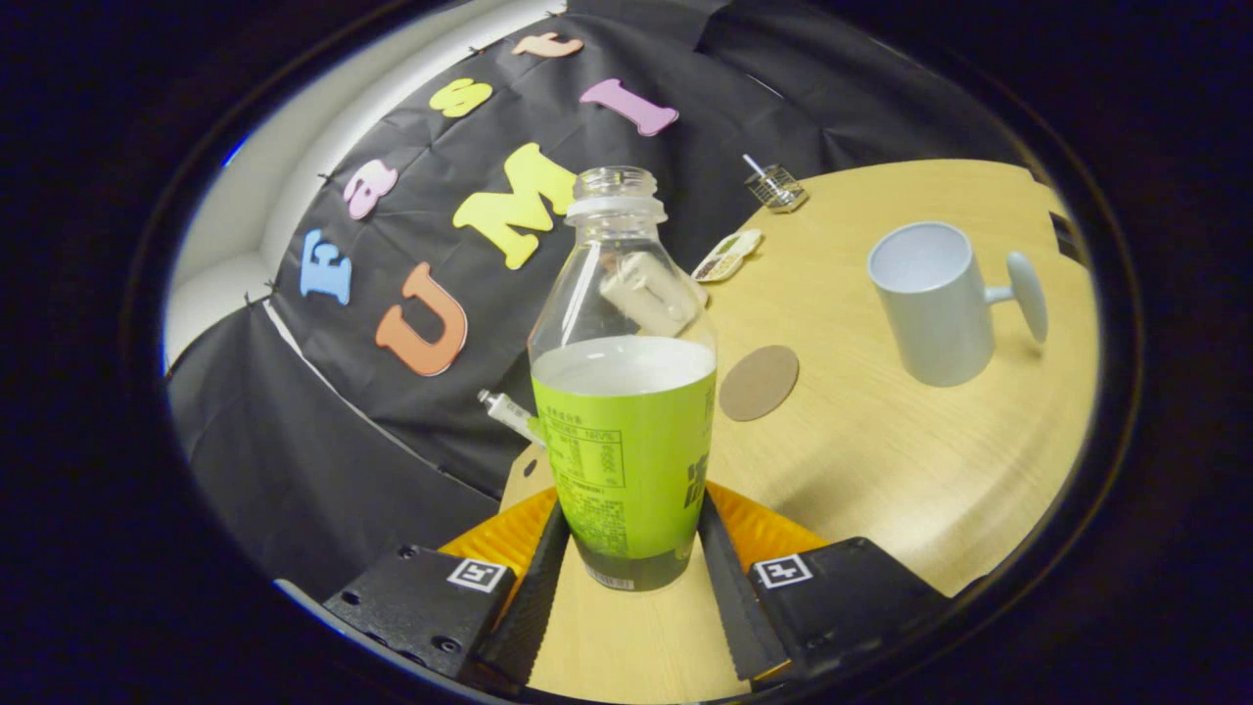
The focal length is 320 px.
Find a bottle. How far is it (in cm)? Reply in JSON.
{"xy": [620, 344], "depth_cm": 8.7}
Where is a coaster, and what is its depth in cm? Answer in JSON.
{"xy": [759, 383], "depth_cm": 31.3}
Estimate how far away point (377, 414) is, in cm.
75.7
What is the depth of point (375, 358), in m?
0.745
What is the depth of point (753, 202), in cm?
70.9
